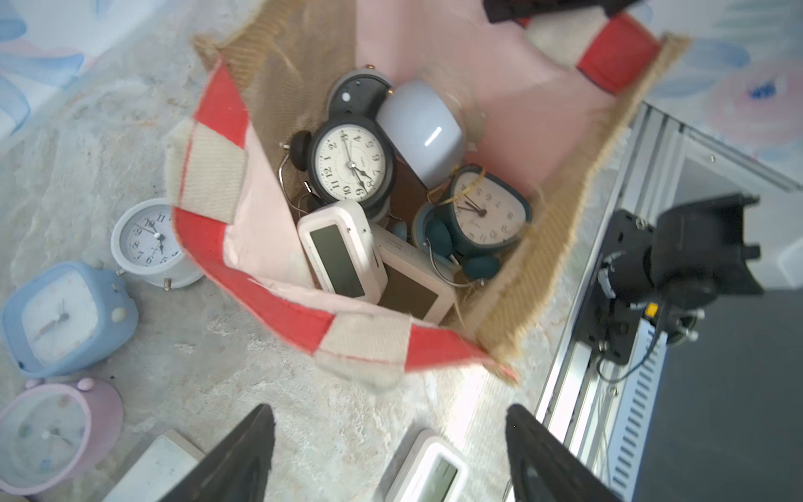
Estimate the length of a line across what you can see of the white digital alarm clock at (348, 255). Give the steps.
Physical size ≈ 5.7 cm
Edges: (312, 268), (375, 246)
Apparent size = √((375 - 312)² + (268 - 246)²) = 67 px
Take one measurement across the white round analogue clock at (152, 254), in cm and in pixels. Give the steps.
Physical size ≈ 8.9 cm
Edges: (131, 208), (169, 289)
Apparent size = √((169 - 131)² + (289 - 208)²) = 89 px
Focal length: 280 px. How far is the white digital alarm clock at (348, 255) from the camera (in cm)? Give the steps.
Depth = focal length · physical size / apparent size = 280 · 5.7 / 67 = 23.8 cm
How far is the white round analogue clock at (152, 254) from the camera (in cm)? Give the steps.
Depth = focal length · physical size / apparent size = 280 · 8.9 / 89 = 28.0 cm
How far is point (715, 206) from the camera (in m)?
0.261
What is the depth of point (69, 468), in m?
0.244
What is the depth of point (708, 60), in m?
0.402
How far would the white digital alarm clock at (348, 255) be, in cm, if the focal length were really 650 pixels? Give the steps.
Depth = focal length · physical size / apparent size = 650 · 5.7 / 67 = 55.3 cm
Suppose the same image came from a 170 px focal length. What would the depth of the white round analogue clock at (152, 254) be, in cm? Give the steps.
Depth = focal length · physical size / apparent size = 170 · 8.9 / 89 = 17.0 cm
